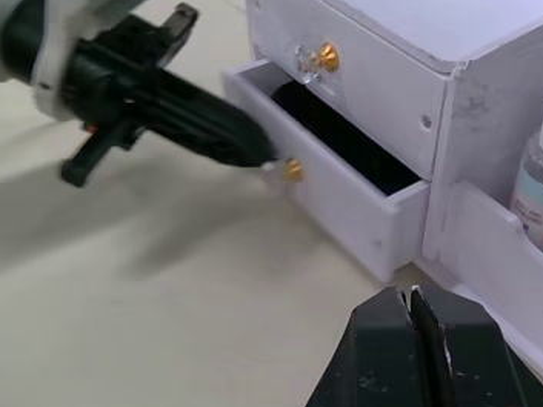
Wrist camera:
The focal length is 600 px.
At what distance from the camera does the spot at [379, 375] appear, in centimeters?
6.6 cm
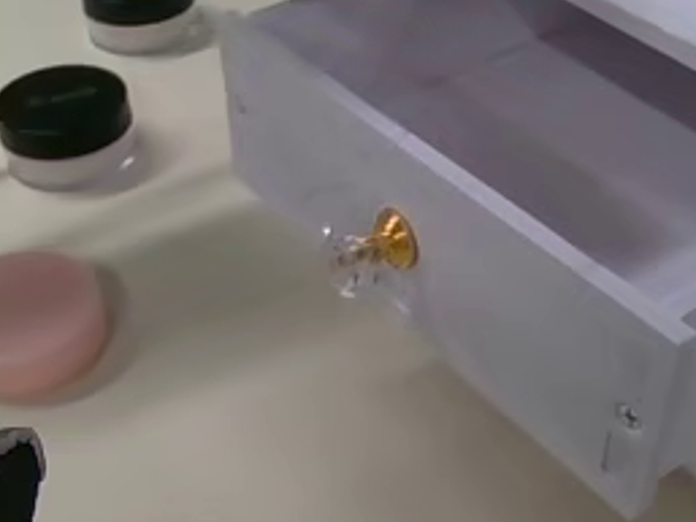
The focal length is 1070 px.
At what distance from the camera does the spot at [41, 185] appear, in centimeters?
41.7 cm
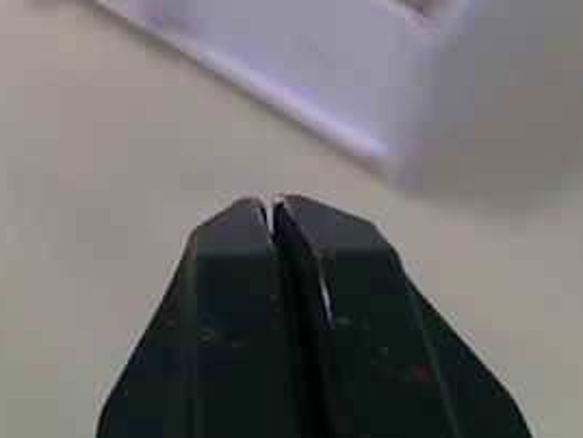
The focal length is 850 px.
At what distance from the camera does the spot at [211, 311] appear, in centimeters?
7.0 cm
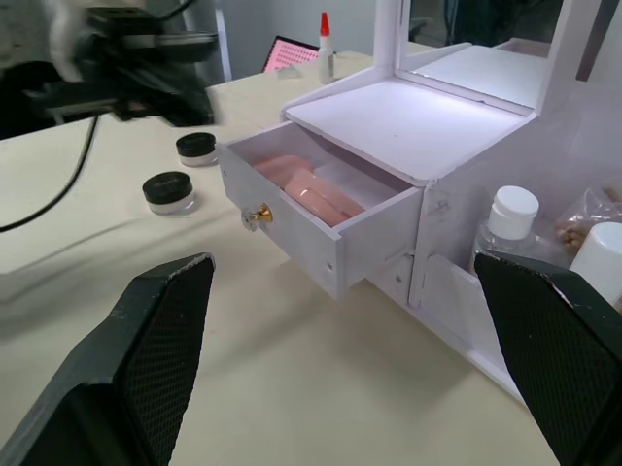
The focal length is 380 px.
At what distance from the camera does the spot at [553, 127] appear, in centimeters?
28.3 cm
